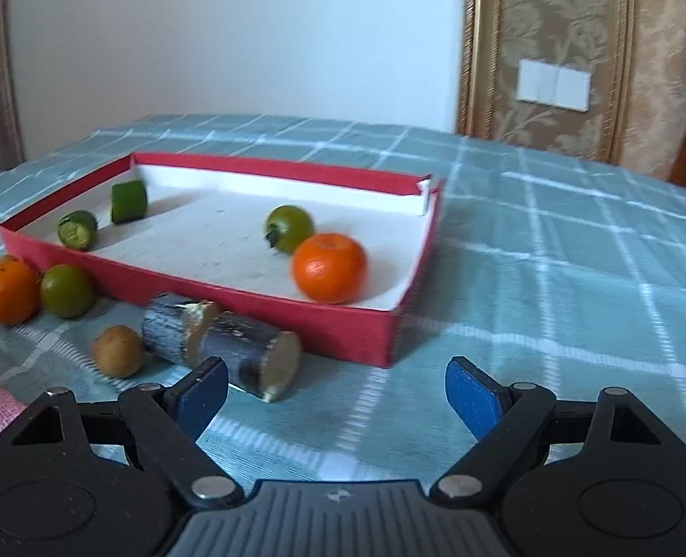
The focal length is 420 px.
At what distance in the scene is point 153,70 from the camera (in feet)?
2.79

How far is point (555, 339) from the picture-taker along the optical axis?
8.57 inches

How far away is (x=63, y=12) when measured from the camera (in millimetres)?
744

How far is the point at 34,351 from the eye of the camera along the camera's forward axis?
0.624 feet

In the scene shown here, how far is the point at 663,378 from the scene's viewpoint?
18.4cm

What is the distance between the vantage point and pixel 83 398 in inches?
6.62

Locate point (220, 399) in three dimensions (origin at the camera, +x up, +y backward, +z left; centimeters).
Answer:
(-3.6, -11.6, 3.6)

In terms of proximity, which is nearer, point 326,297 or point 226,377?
point 226,377

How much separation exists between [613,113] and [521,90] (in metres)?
0.24

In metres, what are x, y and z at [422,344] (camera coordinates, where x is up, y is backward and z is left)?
(-0.034, -0.215, -0.041)

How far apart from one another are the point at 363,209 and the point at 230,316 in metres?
0.19

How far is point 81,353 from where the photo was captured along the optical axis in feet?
0.63

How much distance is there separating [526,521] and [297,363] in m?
0.15

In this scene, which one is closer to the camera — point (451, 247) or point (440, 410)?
point (440, 410)

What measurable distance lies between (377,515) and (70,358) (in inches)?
8.01

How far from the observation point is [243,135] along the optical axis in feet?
1.84

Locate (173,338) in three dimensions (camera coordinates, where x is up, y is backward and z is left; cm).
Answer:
(-2.7, -17.8, 7.6)

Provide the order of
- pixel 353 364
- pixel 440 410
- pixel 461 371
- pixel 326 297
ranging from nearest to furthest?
pixel 461 371 → pixel 440 410 → pixel 353 364 → pixel 326 297

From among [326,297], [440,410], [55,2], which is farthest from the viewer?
[55,2]

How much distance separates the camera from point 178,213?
13.23 inches

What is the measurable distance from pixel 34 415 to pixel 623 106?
106.1cm

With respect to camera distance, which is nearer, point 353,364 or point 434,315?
point 353,364

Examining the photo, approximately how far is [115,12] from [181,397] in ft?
3.55
